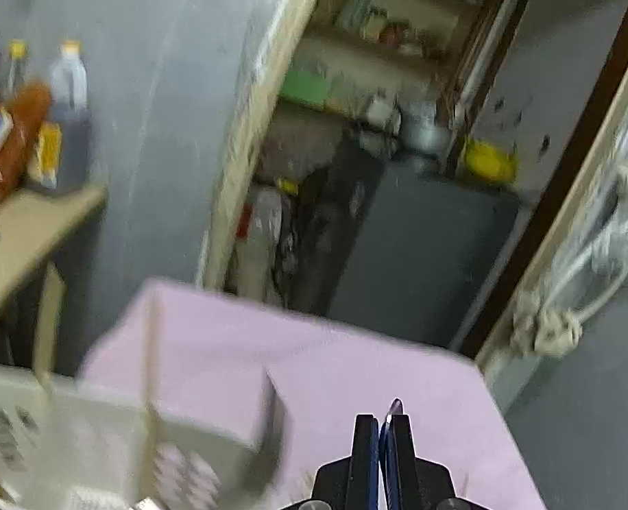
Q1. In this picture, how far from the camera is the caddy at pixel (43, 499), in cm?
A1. It's roughly 20.7 cm from the lens.

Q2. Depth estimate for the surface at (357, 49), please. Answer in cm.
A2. It's about 188.1 cm away.

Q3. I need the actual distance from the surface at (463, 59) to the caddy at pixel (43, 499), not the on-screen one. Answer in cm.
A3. Close to 211.3 cm.

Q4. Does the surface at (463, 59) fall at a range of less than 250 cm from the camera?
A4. Yep

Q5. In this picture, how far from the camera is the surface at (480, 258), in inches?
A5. It's 50.9 in away.

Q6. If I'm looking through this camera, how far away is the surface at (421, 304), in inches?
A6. 53.0 in.

